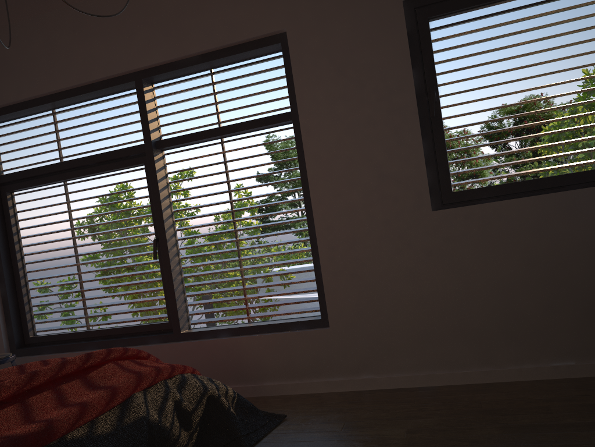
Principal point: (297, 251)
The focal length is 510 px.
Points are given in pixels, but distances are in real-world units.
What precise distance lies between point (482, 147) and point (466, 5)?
83cm

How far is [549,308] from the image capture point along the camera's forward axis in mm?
2969

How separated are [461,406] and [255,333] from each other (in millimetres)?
1417

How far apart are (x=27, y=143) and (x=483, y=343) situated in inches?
145

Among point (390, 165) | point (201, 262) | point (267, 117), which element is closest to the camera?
point (390, 165)

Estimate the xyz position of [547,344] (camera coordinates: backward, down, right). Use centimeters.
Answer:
(-298, 54, 145)

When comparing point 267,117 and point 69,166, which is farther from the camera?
point 69,166

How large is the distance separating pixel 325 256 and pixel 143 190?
4.94 ft

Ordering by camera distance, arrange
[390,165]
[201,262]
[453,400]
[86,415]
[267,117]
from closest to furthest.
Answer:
[86,415] < [453,400] < [390,165] < [267,117] < [201,262]

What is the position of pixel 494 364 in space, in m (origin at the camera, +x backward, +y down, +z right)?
(-3.07, 0.67, 1.17)

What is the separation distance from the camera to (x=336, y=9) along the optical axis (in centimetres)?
318

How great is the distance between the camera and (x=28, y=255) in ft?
13.6

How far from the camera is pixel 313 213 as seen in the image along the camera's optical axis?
130 inches

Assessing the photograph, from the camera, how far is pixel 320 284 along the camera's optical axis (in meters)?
3.38

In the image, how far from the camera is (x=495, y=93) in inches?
120

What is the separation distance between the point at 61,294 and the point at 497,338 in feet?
10.6

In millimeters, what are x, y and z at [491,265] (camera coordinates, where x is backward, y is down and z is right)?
(-3038, 78, 1147)

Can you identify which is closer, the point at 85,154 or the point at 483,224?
the point at 483,224

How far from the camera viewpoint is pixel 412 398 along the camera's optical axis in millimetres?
3001

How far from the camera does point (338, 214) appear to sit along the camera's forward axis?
3.27 meters

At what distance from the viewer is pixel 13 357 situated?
3.69 metres

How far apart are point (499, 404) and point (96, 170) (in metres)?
3.16
